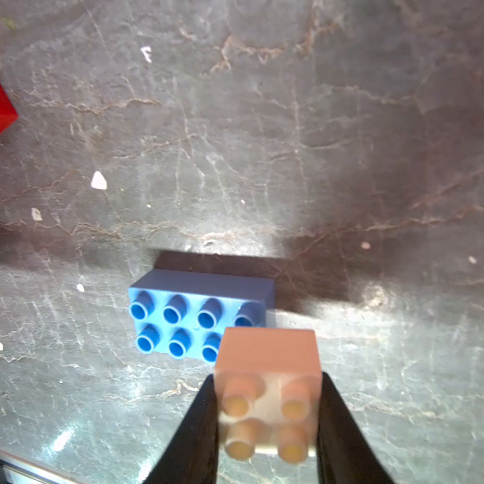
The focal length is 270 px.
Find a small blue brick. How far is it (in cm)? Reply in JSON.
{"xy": [183, 306], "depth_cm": 11.6}
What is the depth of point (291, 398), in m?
0.078
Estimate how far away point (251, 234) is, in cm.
12.2
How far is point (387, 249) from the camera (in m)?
0.109
